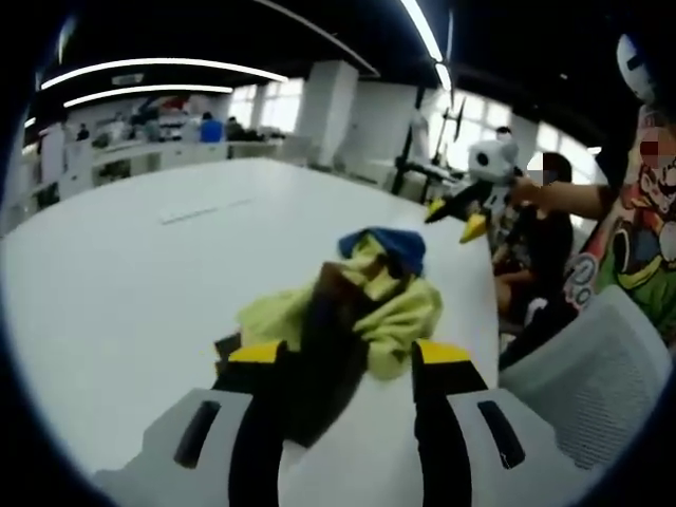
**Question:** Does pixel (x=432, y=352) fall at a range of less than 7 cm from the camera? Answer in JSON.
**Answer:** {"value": false}

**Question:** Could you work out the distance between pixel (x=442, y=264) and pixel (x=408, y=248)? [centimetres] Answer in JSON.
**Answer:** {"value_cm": 10.4}

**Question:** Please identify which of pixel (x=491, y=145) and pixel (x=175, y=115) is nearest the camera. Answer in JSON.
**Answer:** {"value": "pixel (x=491, y=145)"}

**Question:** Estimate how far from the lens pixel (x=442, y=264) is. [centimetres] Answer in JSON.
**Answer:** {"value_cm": 39.1}

